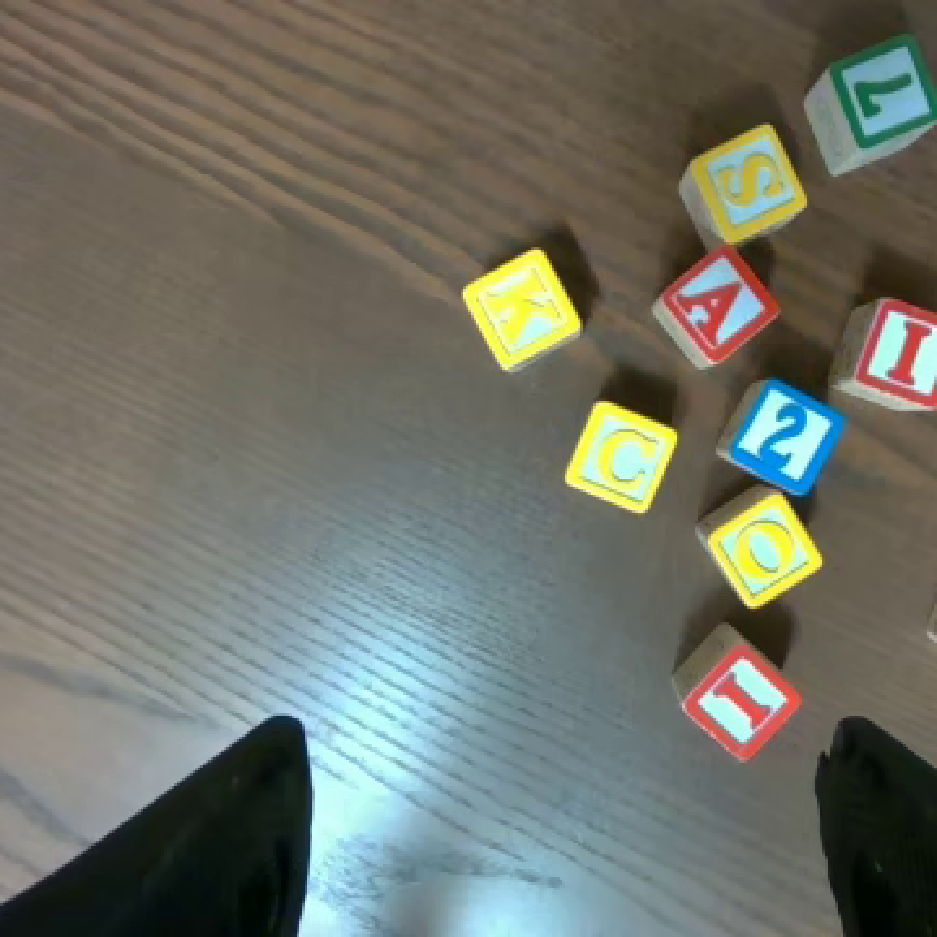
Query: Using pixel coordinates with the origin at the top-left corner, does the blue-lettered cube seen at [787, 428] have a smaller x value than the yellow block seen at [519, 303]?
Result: no
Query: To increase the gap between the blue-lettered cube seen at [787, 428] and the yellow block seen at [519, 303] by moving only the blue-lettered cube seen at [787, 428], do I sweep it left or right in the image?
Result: right
